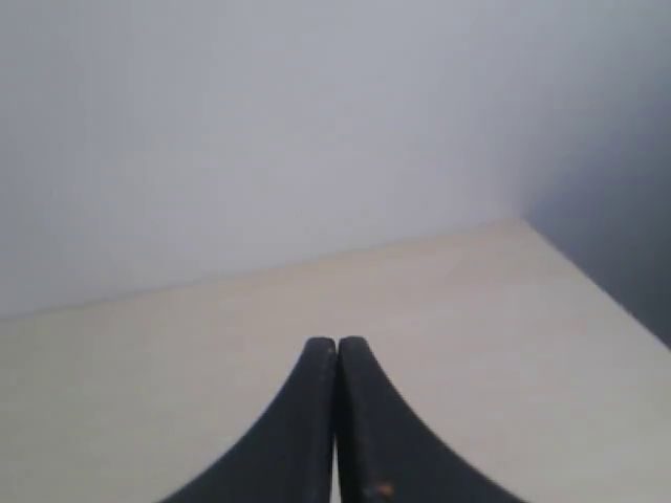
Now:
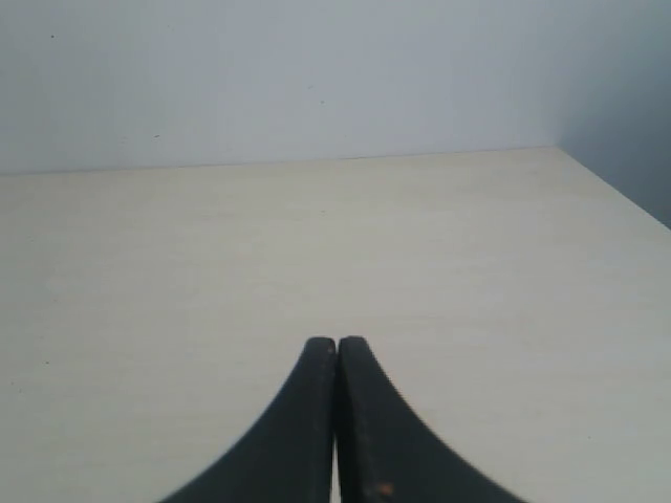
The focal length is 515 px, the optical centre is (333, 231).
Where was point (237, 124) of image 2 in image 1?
[226, 241]
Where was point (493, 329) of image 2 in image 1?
[473, 441]
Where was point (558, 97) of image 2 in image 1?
[514, 180]
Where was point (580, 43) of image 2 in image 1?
[526, 135]
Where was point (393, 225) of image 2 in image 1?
[377, 330]
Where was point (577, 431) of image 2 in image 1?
out of view
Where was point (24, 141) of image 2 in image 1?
[33, 282]
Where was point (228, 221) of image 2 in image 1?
[227, 343]
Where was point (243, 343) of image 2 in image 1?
hidden
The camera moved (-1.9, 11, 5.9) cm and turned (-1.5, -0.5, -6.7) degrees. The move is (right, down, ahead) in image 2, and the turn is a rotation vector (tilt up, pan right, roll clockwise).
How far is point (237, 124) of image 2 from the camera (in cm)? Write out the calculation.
Same point in image 1: (226, 241)
Lens distortion: small
With the camera's turn undone = (226, 241) rotated by (1.5, 0.5, 6.7) degrees = (231, 215)
Parallax in y = 215 - 124 = 91 px
Pixels from centre = 215 - 231 = -16 px
Depth = (focal length · move down - pixels from centre · move ahead) / parallax = (515 · 11 - (-16) · 5.9) / 91 = (5665 - (-94.4)) / 91 = 5759.4 / 91 = 63.3 cm
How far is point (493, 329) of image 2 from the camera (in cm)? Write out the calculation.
Same point in image 1: (473, 441)
Lens distortion: small
With the camera's turn undone = (473, 441) rotated by (1.5, 0.5, 6.7) degrees = (452, 441)
Parallax in y = 441 - 329 = 112 px
Pixels from centre = 441 - 231 = 210 px
Depth = (focal length · move down - pixels from centre · move ahead) / parallax = (515 · 11 - 210 · 5.9) / 112 = (5665 - 1239) / 112 = 4426 / 112 = 39.5 cm
